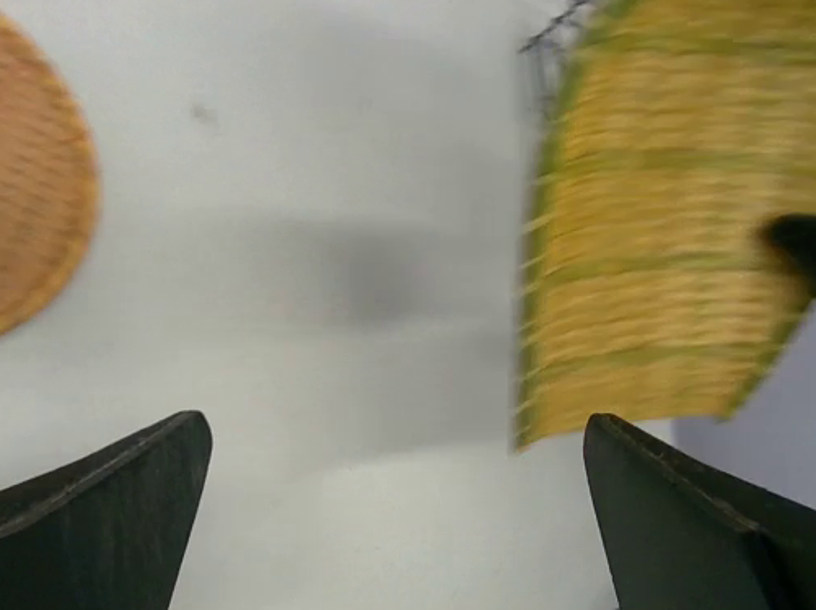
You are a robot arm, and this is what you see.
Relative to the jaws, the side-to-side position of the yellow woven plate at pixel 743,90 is 12 cm to the right.
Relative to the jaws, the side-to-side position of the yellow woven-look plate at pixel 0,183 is 19 cm to the left.
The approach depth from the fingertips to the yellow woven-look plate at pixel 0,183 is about 17 cm.
